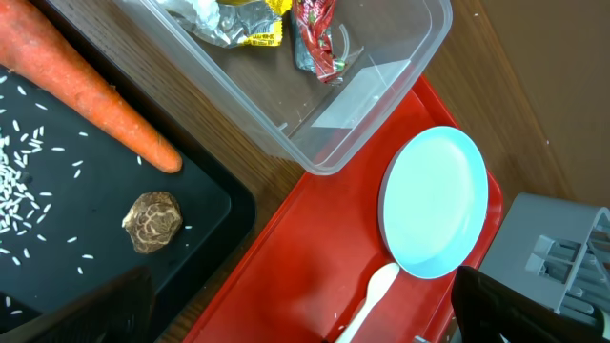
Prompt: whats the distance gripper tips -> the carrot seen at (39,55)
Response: 20.2 cm

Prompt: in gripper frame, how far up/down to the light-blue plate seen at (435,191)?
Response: 12.2 cm down

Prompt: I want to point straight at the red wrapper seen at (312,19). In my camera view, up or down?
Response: Up

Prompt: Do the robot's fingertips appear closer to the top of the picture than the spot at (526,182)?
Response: No

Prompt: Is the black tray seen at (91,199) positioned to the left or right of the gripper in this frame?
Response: Left

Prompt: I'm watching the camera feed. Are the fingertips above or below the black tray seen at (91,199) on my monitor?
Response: Below

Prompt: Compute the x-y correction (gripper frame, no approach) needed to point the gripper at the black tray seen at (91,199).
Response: 15.6 cm left; 4.4 cm down

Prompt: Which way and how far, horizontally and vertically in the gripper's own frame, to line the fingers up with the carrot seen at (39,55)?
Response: 15.4 cm left; 5.5 cm up

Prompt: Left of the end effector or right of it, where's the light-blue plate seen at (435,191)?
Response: Right

